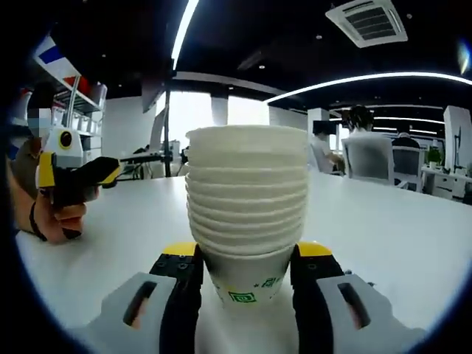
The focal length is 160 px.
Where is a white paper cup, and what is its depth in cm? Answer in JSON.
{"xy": [212, 189], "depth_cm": 6.3}
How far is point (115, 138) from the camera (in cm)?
341.1
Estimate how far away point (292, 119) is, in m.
6.089
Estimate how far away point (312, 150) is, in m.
1.720
